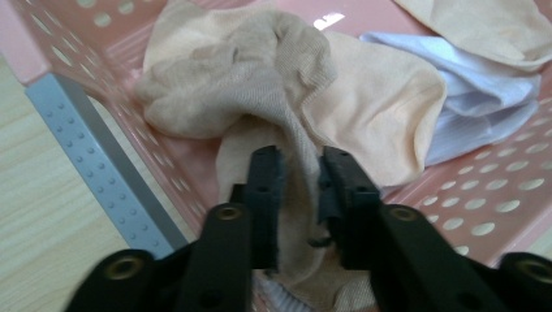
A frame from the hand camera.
In this image, the depth of the peach cloth at (383, 98) is roughly 0.16 m.
Checking the grey handle strip at (98, 156) against the white cloth at (483, 85), the one with less depth is the grey handle strip.
The camera is separated from the point at (154, 238) by 0.09 m.
The point at (186, 121) sits 0.13 m from the camera.
The range from the camera to the point at (85, 43) is 0.15 m.
In the depth comparison of the point at (389, 37) and the point at (497, 229), the closer one is the point at (497, 229).
From the grey handle strip at (98, 156) to the white cloth at (483, 85) it is 0.19 m.
Relative to the camera, the point at (188, 118) sits at a depth of 0.13 m.
